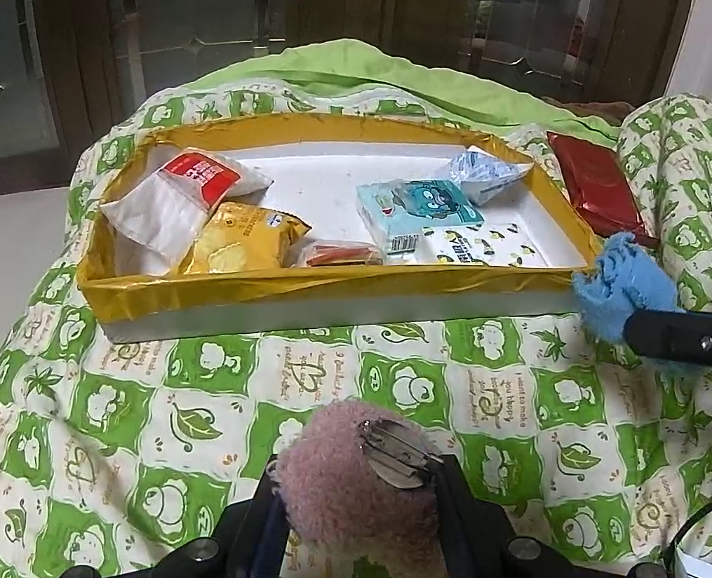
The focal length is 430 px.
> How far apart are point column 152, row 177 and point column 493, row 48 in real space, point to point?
100.7 centimeters
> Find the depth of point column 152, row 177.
22.8 centimeters
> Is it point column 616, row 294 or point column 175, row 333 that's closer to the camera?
point column 616, row 294
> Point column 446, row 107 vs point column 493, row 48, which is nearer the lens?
point column 446, row 107
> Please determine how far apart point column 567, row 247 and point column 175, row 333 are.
25.0 centimeters
